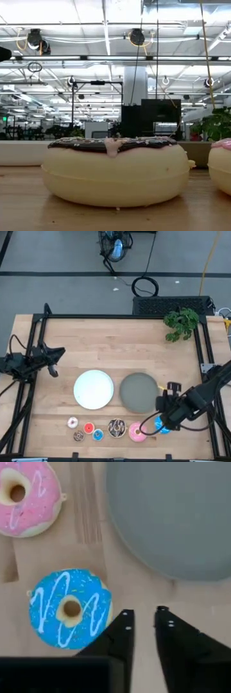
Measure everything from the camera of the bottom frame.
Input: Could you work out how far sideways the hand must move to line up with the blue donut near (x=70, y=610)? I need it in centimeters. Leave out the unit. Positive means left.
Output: 6.1
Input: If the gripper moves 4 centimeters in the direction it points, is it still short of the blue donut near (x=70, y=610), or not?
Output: Yes
